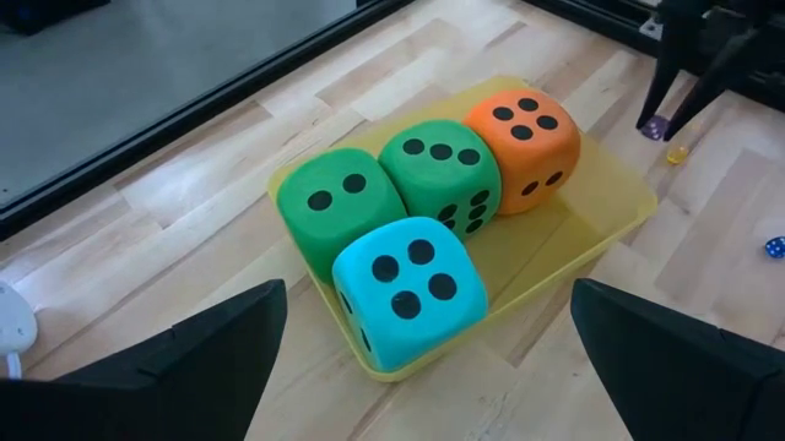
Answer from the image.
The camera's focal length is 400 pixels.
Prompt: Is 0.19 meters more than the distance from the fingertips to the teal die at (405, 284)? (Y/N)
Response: Y

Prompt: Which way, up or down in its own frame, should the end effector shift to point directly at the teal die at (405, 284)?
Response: down

